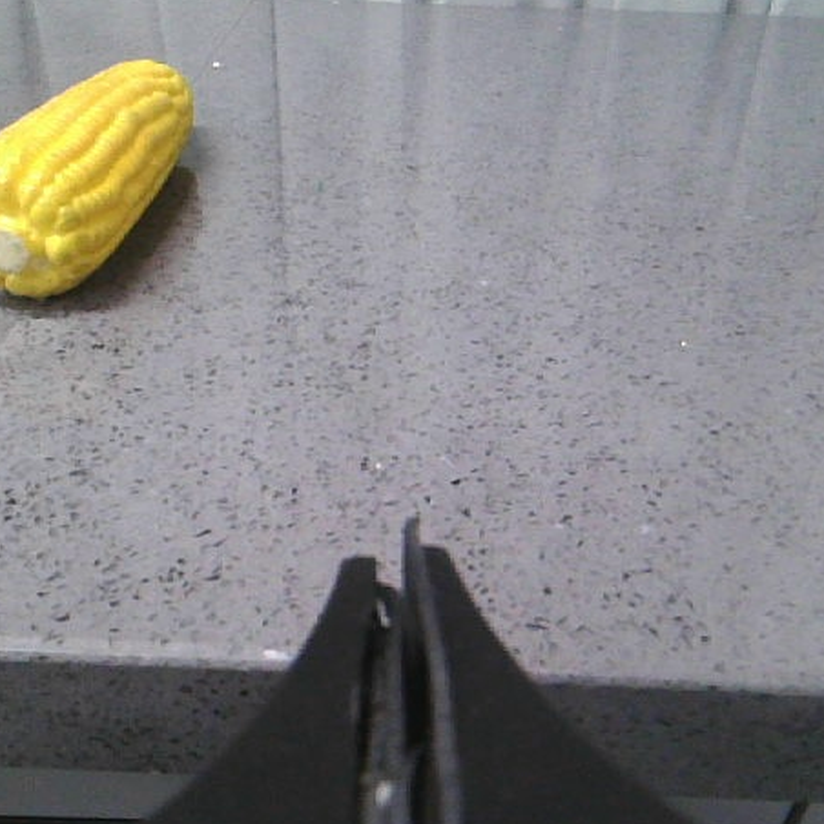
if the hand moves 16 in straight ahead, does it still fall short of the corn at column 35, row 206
No
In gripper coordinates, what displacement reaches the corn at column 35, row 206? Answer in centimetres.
Move the gripper 10.7 cm left, 2.4 cm up and 17.2 cm forward.
